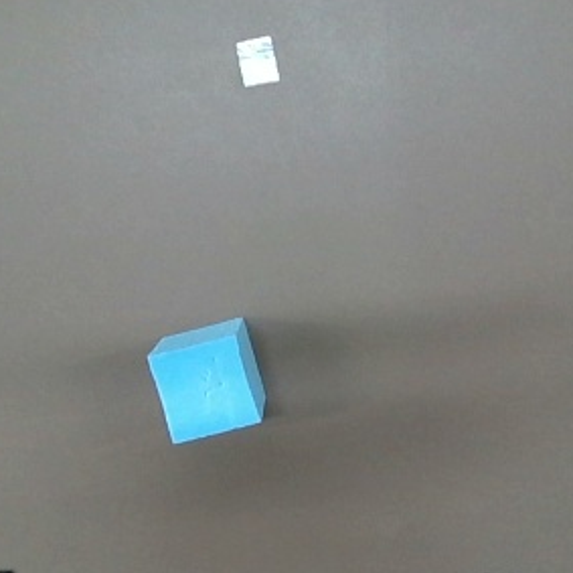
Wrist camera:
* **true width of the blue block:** 6.7 centimetres
